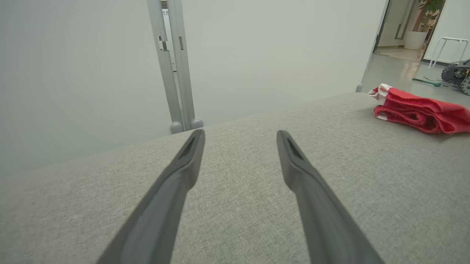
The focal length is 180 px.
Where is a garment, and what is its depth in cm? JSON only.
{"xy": [422, 110], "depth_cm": 28.7}
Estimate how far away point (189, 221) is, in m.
0.16
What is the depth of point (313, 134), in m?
0.30
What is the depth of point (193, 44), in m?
0.51
